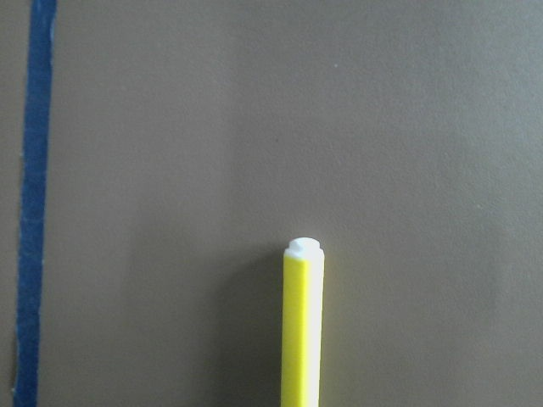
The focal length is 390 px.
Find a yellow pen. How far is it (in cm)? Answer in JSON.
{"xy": [304, 254], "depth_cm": 15.1}
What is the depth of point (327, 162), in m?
0.161
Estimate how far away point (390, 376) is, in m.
0.169
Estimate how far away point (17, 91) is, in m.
0.154
